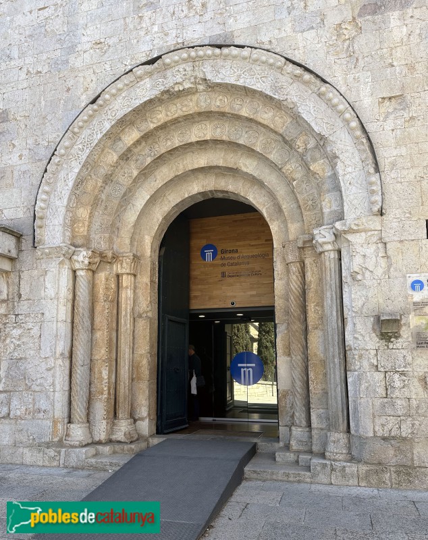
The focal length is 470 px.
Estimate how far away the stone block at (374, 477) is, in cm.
460.5
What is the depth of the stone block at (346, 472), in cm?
471.1
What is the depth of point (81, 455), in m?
5.680
